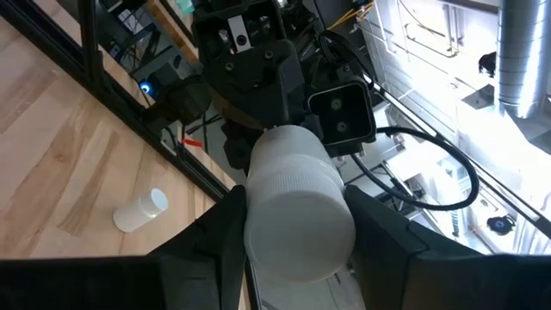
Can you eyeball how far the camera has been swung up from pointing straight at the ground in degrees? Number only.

81

